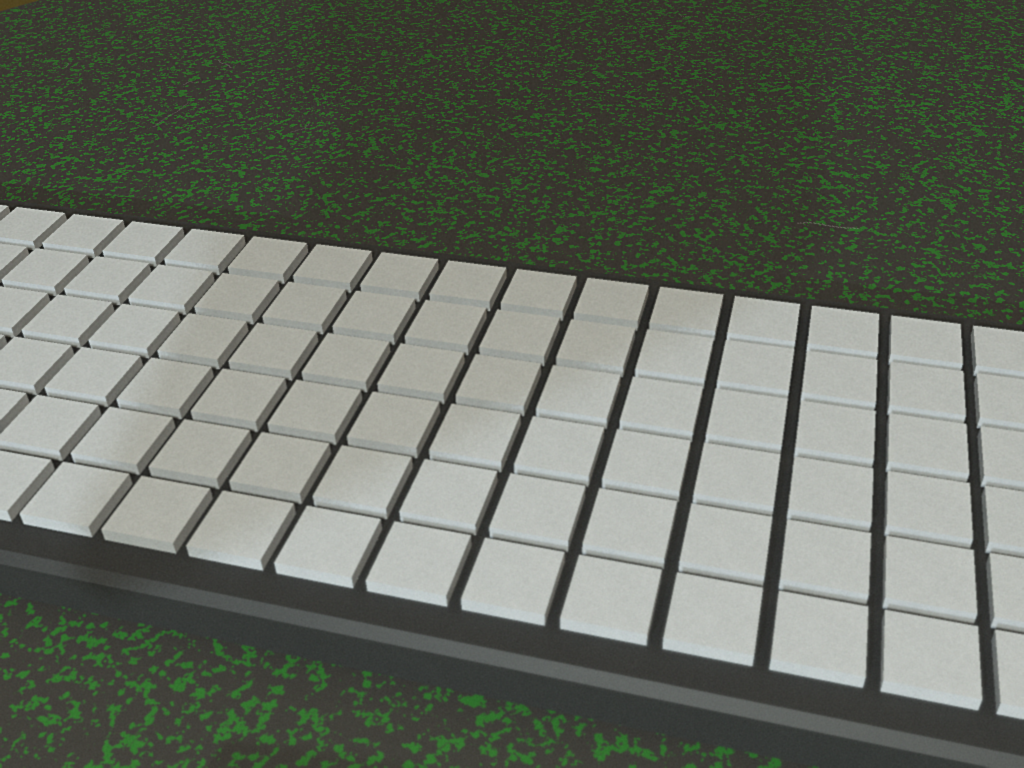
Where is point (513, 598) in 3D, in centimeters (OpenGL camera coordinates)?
(0.0, -4.0, -21.2)

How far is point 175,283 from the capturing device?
0.299 m

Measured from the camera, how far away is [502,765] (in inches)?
8.01

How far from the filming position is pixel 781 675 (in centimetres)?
20.0

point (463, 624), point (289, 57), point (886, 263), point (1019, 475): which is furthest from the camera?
point (289, 57)

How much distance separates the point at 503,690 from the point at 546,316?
103 millimetres

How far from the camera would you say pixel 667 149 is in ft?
1.264

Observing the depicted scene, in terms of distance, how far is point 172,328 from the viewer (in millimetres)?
287

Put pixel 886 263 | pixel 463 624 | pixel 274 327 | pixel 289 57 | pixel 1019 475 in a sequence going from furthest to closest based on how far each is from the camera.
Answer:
pixel 289 57 > pixel 886 263 > pixel 274 327 > pixel 1019 475 > pixel 463 624

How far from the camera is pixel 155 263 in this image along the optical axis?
0.310 m

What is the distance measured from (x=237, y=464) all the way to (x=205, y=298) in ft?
0.208

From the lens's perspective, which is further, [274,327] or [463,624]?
[274,327]

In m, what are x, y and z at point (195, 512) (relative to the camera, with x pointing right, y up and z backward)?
(-0.065, -0.026, -0.233)

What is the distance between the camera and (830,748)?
0.195 metres

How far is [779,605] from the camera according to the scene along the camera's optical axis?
0.684ft

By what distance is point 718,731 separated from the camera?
0.200 metres

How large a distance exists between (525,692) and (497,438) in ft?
0.194

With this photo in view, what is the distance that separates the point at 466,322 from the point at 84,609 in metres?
0.109

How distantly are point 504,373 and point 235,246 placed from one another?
0.096 metres

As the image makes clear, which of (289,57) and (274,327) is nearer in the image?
(274,327)

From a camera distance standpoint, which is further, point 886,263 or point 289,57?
point 289,57

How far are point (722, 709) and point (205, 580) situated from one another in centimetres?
10.1

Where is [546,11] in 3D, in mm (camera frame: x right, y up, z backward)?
(15, 160, -487)
